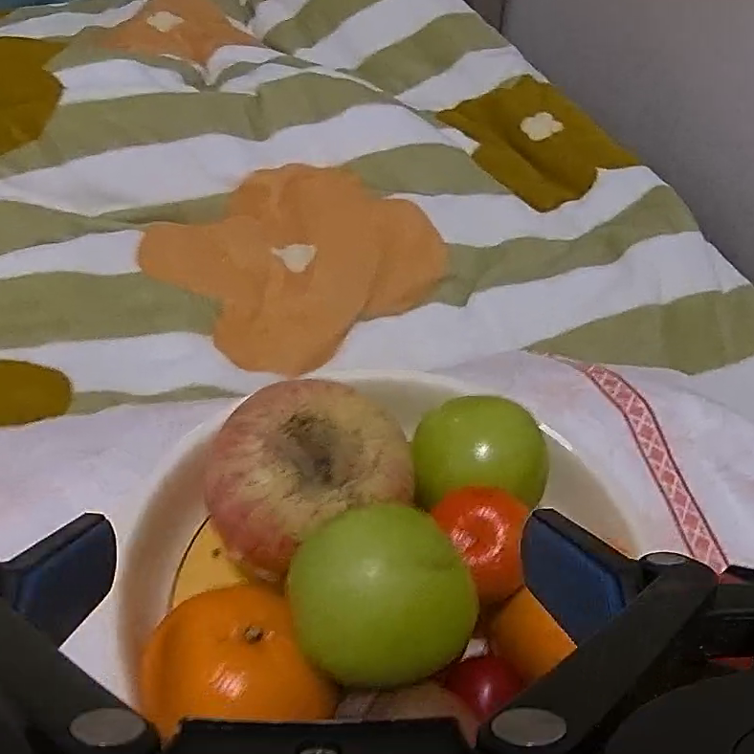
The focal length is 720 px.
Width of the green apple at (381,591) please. Close to 5.1 centimetres.
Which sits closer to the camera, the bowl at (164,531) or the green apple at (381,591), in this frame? That's the green apple.
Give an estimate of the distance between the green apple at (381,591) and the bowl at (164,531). Around 10.4 centimetres.
